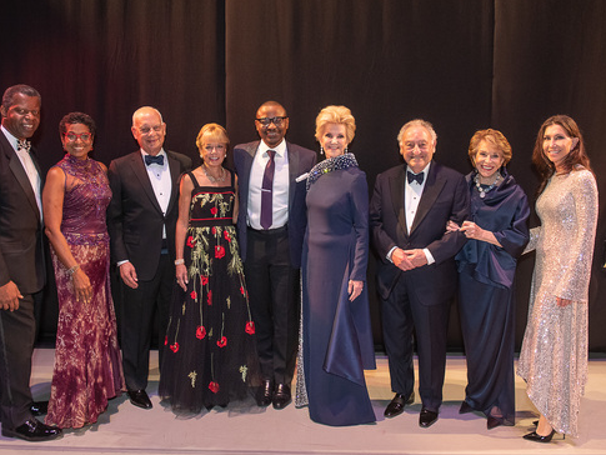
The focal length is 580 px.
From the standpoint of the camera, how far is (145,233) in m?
3.52

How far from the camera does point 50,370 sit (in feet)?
13.9

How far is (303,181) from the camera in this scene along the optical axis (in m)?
3.54

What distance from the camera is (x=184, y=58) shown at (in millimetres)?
4591

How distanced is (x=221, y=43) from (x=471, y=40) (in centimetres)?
196

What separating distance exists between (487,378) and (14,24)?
4472 millimetres

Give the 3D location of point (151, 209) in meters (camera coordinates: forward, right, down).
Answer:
(3.51, -0.93, -0.11)

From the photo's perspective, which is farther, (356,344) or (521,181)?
(521,181)

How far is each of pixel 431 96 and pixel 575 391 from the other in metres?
2.45

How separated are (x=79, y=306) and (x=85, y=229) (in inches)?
17.3

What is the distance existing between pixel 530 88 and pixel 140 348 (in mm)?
3487

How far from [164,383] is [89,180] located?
131 centimetres

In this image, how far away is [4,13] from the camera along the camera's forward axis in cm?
466

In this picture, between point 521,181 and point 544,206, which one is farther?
point 521,181

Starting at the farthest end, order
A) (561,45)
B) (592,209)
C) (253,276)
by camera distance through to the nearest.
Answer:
(561,45) → (253,276) → (592,209)

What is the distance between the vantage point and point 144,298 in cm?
358

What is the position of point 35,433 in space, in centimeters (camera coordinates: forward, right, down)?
(306, -144, 111)

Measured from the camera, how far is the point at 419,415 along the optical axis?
3485 mm

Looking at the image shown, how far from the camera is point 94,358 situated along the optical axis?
10.8ft

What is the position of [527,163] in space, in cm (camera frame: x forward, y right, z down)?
(462, 178, -51)

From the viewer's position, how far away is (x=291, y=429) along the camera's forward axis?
327 cm

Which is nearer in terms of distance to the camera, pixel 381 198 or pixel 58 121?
pixel 381 198

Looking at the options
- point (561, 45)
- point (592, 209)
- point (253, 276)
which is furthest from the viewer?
point (561, 45)
